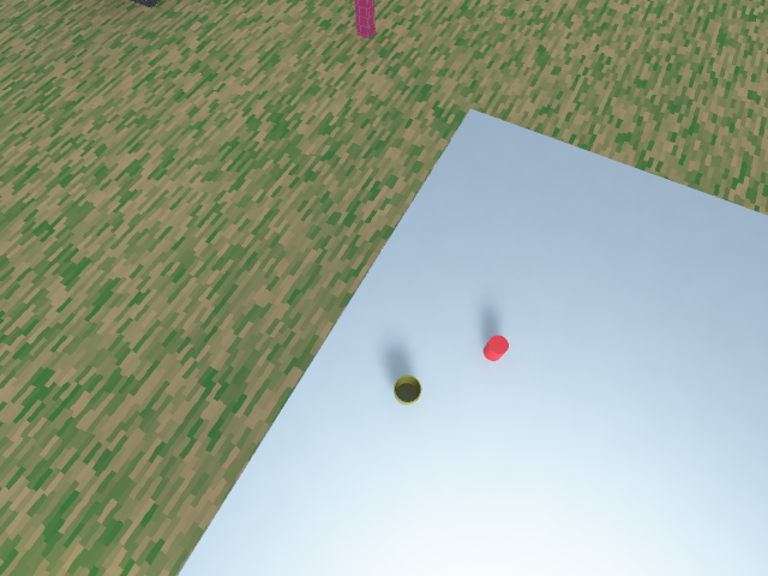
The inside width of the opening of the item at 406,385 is 4.2 cm.
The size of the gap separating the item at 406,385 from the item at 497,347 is 13.6 cm.
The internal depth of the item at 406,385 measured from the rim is 4.5 cm.
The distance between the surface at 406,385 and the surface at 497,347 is 17.2 cm.
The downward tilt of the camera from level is 65 degrees.
